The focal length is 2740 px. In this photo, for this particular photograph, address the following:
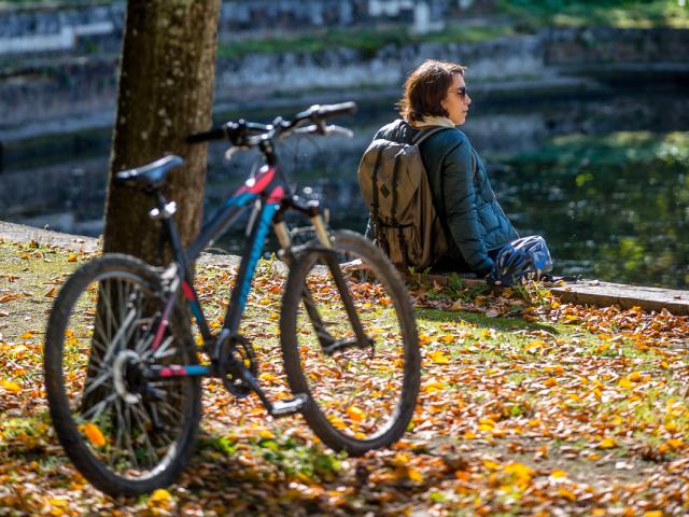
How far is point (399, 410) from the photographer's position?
10.0 metres

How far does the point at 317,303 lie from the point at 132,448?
1922 millimetres

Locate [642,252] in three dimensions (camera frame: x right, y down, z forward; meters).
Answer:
(3.14, -0.06, 28.89)

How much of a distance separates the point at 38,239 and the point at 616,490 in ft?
34.1

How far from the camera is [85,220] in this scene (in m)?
36.1

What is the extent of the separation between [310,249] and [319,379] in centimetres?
151

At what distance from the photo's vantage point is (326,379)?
11.1m

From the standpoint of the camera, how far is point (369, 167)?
15684 mm

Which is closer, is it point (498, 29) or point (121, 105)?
point (121, 105)

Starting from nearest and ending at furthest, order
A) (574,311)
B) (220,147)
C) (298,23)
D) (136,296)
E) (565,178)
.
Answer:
(136,296) < (574,311) < (565,178) < (220,147) < (298,23)

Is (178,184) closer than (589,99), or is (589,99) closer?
(178,184)

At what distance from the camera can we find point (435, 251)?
16.2m

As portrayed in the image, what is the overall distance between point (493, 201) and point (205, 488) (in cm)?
727

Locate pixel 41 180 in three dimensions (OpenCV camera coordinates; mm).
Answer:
(-4843, -1247, 43800)

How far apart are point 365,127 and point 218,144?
17.1ft

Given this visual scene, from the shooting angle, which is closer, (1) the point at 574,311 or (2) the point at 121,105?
(2) the point at 121,105

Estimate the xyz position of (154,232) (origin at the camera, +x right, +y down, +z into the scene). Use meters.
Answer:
(-0.69, -0.10, 9.98)

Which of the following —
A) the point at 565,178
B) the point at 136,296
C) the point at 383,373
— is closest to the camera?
the point at 136,296

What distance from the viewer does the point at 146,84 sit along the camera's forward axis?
9.79m

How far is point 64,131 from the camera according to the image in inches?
1992

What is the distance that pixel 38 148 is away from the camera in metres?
48.5

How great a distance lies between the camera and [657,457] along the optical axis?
32.4 ft

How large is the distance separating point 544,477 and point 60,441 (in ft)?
5.86
